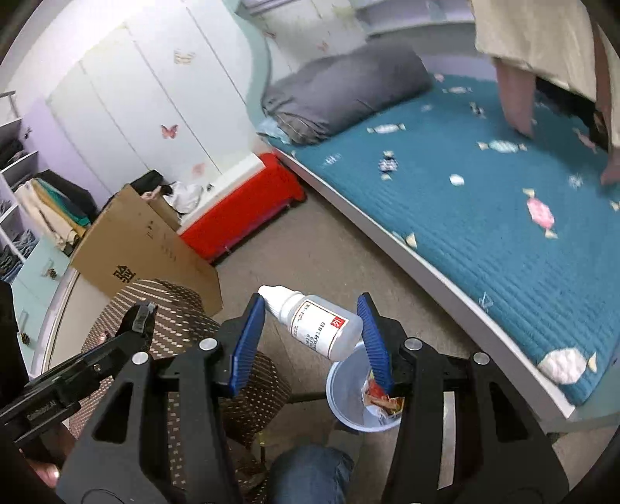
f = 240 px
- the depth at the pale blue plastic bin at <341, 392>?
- 22.2 inches
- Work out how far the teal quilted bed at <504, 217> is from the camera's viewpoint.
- 16.1 inches
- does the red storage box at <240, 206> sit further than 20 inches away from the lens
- yes
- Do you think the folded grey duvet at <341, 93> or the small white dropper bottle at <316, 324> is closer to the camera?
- the small white dropper bottle
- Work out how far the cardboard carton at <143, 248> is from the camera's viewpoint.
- 36.0 inches
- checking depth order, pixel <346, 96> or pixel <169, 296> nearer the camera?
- pixel <169, 296>
